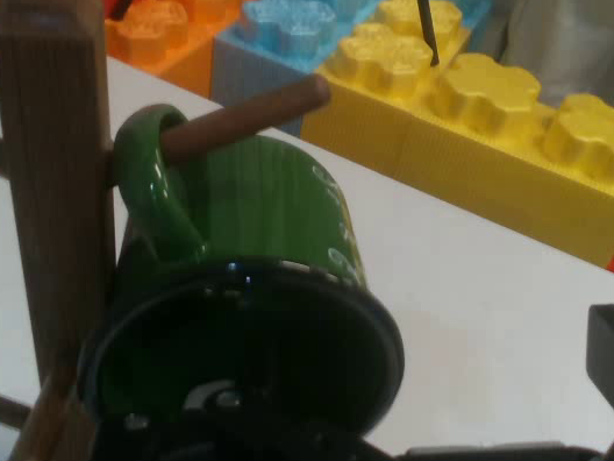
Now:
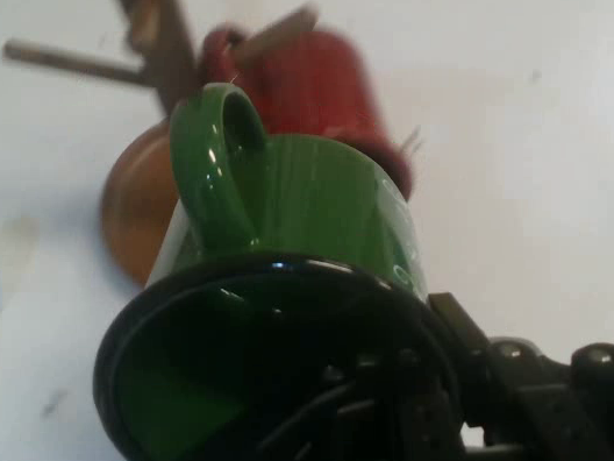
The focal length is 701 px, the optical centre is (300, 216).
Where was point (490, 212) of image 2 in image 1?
out of view
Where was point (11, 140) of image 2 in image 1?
out of view
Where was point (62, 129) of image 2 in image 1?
out of view
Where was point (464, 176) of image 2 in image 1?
out of view
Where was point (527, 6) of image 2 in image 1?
[488, 396]
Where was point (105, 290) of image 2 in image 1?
out of view
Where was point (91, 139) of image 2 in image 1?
out of view
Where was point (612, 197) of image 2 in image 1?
out of view
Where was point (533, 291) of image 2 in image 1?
out of view
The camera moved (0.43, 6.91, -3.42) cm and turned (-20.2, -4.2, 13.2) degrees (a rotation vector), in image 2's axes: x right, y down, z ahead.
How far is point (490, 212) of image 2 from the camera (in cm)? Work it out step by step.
Same point in image 1: out of view, so can't triangulate
Depth: about 43.5 cm
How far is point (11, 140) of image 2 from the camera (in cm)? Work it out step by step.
Same point in image 1: out of view, so can't triangulate
Depth: about 47.6 cm
